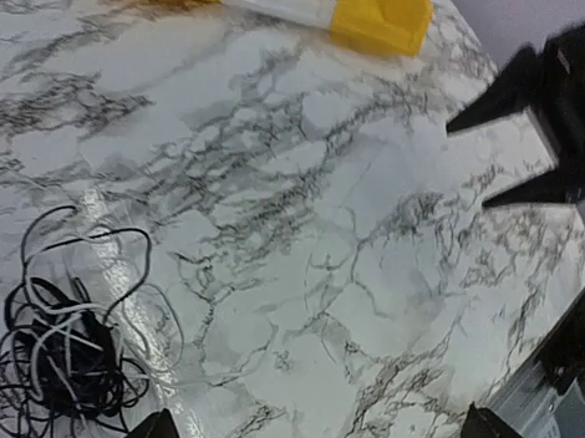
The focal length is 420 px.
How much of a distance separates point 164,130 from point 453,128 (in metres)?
0.224

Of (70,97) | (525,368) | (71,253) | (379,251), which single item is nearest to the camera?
(71,253)

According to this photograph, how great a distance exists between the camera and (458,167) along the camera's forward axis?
463 mm

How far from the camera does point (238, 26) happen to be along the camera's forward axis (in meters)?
0.404

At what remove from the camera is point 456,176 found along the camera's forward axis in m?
0.456

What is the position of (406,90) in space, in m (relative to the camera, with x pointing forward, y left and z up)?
(0.475, -0.136, 0.155)

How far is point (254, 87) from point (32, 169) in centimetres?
21.2

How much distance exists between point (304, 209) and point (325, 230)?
26 mm

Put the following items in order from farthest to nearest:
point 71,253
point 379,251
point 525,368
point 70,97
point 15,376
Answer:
point 525,368 > point 379,251 > point 70,97 > point 71,253 > point 15,376

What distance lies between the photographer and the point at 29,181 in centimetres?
27.2

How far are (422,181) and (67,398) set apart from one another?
1.243 ft

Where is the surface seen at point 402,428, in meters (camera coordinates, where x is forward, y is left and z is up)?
(0.320, -0.092, -0.179)

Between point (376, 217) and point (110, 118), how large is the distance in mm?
251

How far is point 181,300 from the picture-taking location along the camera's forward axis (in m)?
0.290

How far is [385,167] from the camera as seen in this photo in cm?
41.4

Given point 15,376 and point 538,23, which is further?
point 538,23

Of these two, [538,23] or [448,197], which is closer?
[448,197]

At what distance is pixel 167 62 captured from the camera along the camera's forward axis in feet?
1.164

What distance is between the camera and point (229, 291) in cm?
30.7

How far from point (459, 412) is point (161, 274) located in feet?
0.967

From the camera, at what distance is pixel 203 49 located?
376 mm

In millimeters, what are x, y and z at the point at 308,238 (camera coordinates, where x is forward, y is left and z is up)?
(350, -13, -16)

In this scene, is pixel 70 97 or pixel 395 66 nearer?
pixel 70 97
